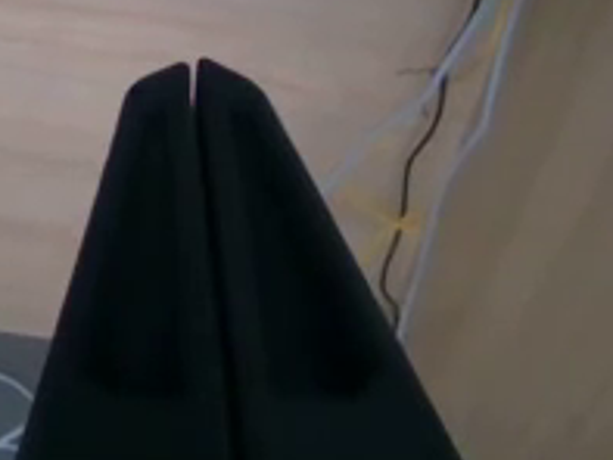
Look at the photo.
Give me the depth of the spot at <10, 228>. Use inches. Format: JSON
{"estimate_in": 46.9}
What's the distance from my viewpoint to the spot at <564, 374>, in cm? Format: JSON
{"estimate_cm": 82.4}
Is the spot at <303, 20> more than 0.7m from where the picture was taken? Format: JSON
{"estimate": true}
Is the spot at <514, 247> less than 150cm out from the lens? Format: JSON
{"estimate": true}
